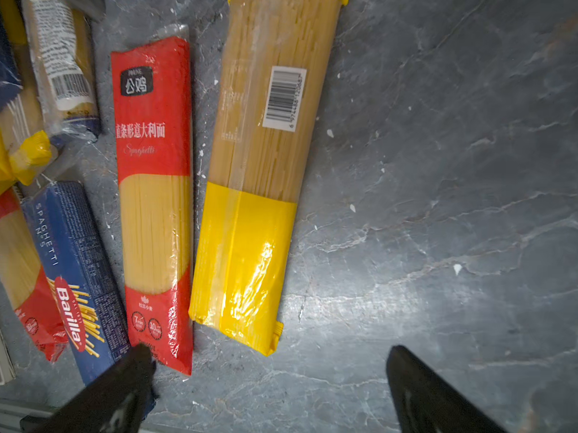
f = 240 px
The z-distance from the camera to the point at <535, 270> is 165 millimeters.
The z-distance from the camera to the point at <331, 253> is 201 millimeters.
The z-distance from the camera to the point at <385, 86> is 175 millimeters.
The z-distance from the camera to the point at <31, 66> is 230 millimeters.
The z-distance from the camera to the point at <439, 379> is 77 millimeters.
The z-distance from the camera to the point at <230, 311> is 204 millimeters.
